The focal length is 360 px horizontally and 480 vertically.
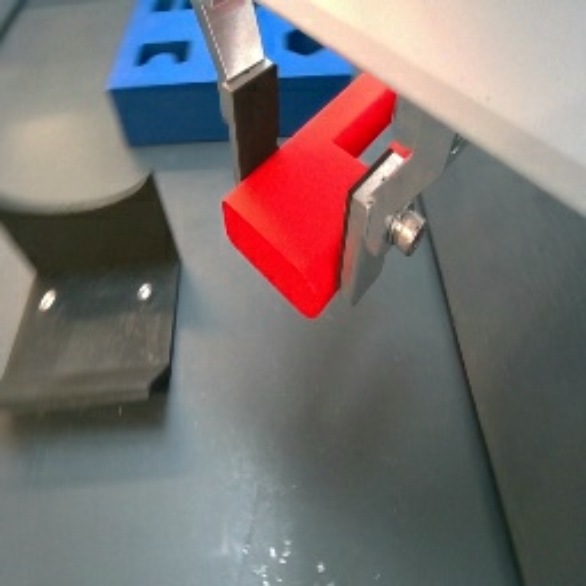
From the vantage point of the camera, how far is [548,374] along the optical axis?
0.20 metres

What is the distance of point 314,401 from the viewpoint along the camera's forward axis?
0.794ft

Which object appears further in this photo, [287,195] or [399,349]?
[399,349]

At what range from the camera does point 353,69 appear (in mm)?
325

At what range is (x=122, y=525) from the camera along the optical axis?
8.39 inches

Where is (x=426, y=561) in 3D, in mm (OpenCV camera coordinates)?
(79, 113, 199)

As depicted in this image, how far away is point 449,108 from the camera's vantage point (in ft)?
0.22

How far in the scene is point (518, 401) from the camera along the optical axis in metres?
0.21

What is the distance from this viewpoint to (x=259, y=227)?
0.14 m

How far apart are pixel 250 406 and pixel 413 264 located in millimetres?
154

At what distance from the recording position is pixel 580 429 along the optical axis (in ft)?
0.60

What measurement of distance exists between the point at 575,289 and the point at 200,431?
0.23m

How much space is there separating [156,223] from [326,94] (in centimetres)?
18.1

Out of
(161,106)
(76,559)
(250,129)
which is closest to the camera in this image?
(250,129)

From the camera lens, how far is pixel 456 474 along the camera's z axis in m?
0.22

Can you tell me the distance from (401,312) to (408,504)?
10.2 cm

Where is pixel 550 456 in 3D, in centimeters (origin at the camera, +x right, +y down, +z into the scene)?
(14.1, 6.6, 18.9)

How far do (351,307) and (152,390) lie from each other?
15.2 centimetres

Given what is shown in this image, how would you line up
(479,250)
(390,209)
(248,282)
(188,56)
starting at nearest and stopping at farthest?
(390,209), (479,250), (248,282), (188,56)

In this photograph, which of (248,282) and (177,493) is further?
(248,282)

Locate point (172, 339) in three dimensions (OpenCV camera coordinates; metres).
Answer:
(-0.084, 0.026, 0.264)

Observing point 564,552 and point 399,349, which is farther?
point 399,349

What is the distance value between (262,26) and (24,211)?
0.26 m
